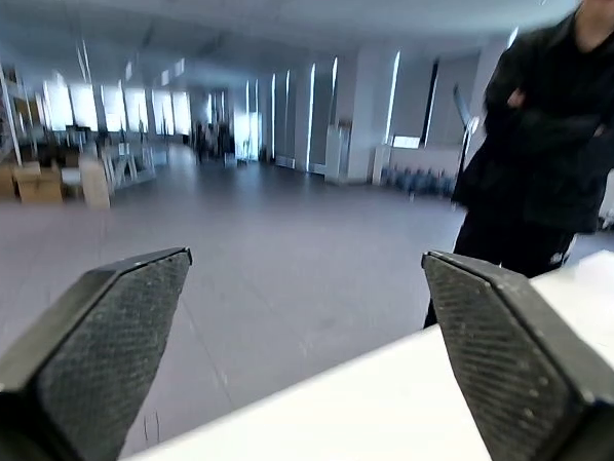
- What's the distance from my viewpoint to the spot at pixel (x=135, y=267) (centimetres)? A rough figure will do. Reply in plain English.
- The spot at pixel (x=135, y=267) is at a depth of 7 centimeters.
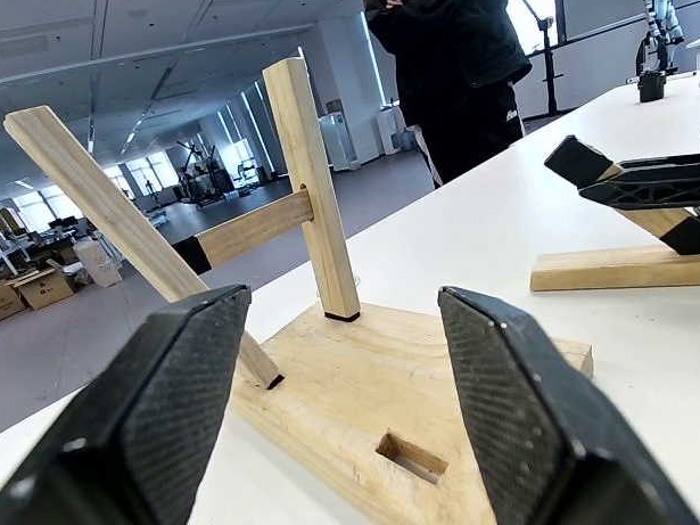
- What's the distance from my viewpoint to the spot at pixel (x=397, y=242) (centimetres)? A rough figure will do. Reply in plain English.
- The spot at pixel (x=397, y=242) is at a depth of 51 centimeters.
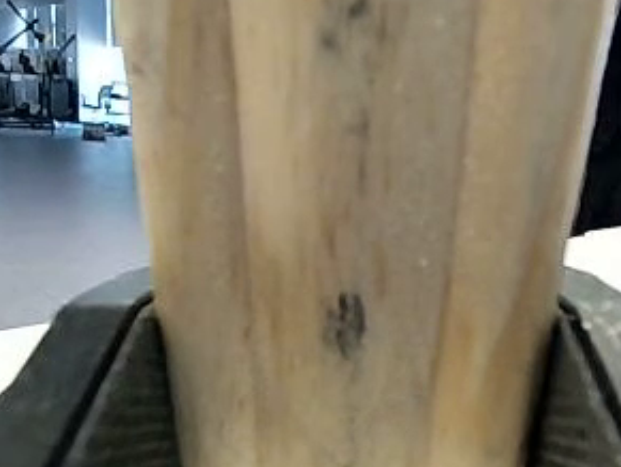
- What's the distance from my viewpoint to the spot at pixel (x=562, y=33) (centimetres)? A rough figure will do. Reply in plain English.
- The spot at pixel (x=562, y=33) is at a depth of 6 centimeters.
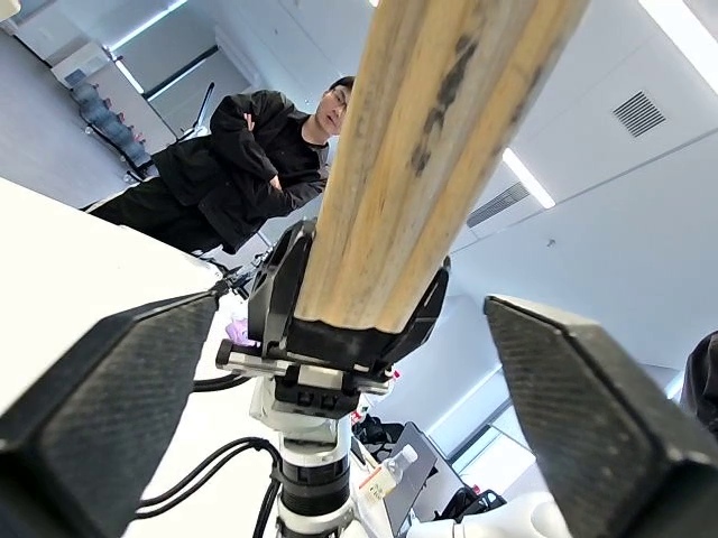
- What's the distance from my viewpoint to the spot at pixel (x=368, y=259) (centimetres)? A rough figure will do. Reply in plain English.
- The spot at pixel (x=368, y=259) is at a depth of 14 centimeters.
